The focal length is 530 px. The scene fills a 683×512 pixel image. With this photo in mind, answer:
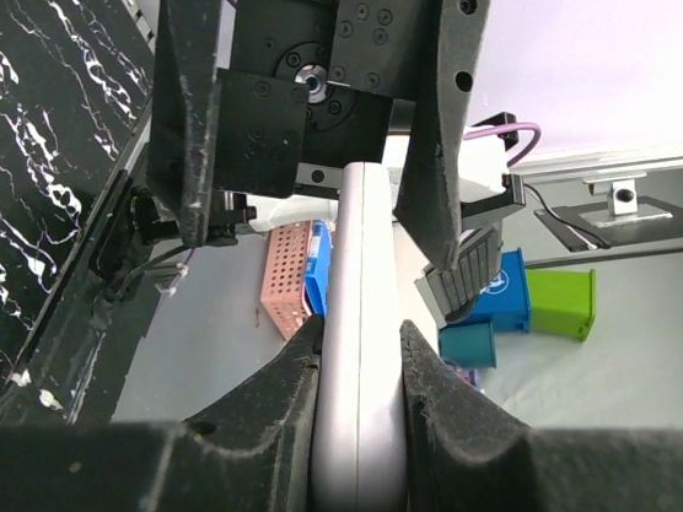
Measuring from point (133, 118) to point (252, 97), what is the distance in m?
0.480

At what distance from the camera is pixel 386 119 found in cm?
24.3

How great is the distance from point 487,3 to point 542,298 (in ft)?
9.250

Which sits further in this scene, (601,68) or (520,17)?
(601,68)

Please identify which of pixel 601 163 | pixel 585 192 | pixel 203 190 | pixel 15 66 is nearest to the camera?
pixel 203 190

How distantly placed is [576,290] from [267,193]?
2863mm

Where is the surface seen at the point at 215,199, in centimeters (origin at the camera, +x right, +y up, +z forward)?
(-12.7, 5.8, 54.8)

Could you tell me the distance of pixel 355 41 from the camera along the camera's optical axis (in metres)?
0.219

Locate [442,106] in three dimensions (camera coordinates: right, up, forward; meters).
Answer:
(0.038, 0.056, 0.197)

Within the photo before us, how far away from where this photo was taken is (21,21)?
0.489 meters

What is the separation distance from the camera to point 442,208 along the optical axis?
0.183 metres

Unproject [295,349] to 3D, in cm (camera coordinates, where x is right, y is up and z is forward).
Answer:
(-1.0, -2.0, 11.3)

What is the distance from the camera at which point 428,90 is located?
0.207 m

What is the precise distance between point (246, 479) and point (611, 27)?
0.811 metres

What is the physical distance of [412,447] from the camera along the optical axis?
8.6 centimetres

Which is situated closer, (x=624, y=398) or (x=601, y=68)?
(x=601, y=68)

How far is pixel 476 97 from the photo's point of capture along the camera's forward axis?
2.625 feet

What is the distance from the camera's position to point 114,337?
567 mm

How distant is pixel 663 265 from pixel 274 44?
336.2 centimetres

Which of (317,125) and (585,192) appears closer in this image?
(317,125)

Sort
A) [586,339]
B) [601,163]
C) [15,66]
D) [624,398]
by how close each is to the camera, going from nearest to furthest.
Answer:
[15,66] < [601,163] < [624,398] < [586,339]

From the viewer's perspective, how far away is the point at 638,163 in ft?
2.772

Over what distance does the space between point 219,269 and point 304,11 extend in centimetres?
62.9
